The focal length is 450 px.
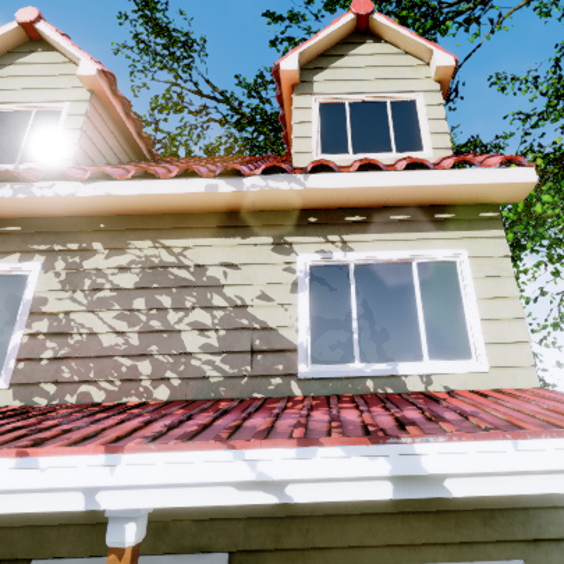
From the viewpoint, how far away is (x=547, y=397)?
3806 millimetres

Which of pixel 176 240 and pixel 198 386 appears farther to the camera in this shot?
pixel 176 240

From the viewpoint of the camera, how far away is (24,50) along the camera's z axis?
6.78 metres

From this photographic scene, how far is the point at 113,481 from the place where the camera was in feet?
9.07

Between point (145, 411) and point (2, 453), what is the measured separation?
4.43 feet

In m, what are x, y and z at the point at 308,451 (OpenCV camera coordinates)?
(0.17, 0.95, 2.69)

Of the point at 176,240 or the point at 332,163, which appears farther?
the point at 176,240

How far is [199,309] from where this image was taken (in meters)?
5.19

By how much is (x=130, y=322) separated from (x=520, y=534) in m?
4.37

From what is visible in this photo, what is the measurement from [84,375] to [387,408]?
3210 millimetres

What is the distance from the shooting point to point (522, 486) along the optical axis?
2561 mm

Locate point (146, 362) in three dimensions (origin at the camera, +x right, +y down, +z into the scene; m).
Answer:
(-1.39, 0.81, 5.06)

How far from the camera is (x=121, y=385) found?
198 inches

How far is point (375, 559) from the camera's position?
4.27 metres

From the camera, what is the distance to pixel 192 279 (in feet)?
17.4

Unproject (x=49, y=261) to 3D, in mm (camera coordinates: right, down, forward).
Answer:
(-2696, -296, 5572)

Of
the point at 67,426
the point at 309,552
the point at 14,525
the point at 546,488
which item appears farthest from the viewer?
the point at 14,525

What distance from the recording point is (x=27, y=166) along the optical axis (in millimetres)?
6063

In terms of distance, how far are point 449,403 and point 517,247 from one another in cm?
1664

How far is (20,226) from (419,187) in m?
4.86

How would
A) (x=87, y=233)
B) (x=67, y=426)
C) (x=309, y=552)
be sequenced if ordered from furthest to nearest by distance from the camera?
1. (x=87, y=233)
2. (x=309, y=552)
3. (x=67, y=426)

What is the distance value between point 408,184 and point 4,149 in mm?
5391

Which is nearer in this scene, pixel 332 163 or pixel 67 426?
pixel 67 426
